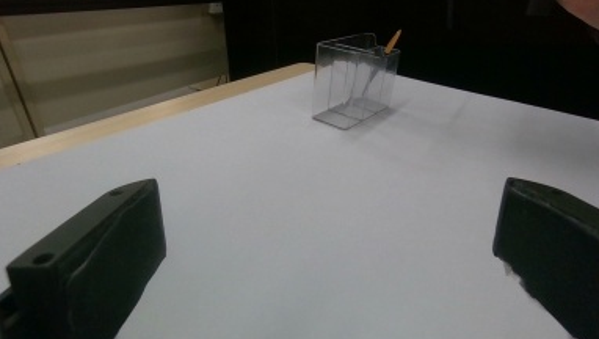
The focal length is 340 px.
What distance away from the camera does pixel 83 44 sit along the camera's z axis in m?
1.333

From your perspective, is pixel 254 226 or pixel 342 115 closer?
pixel 254 226

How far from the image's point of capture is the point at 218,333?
20.1 centimetres

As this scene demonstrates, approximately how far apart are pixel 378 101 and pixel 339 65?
10.0cm

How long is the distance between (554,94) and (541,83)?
1.52 inches

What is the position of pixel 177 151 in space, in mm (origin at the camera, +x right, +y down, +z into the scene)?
(-136, -20, 380)

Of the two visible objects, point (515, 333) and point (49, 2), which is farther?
point (49, 2)

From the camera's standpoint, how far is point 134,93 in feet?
5.190

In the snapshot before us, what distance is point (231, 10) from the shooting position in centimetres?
138.5

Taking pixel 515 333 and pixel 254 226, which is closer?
pixel 515 333

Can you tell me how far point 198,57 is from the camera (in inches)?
70.54

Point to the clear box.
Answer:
(352,87)

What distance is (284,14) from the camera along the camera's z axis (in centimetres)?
139.1

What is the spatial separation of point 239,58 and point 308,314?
1.437 meters

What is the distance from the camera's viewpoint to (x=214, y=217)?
28.8 centimetres

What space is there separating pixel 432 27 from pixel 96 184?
0.971 m

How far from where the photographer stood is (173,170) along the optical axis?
1.137 ft

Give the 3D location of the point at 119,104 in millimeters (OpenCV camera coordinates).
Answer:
(-827, -300, 1548)
